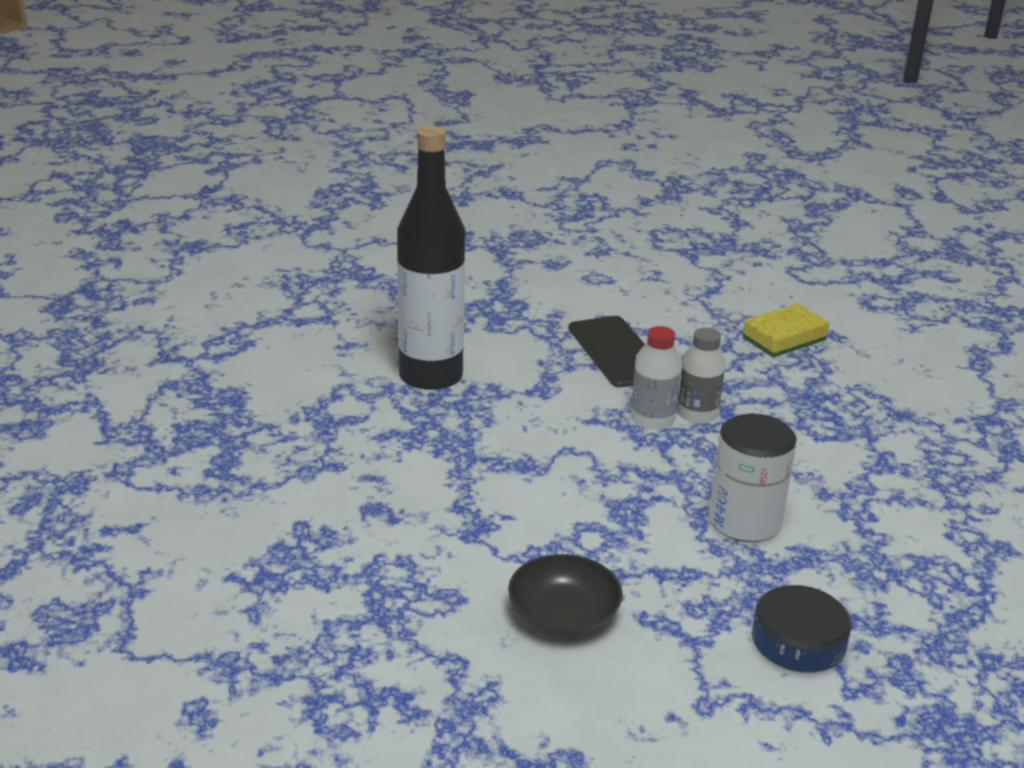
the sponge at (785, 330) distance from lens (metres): 1.65
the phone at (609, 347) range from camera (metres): 1.64
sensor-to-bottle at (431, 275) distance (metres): 1.48
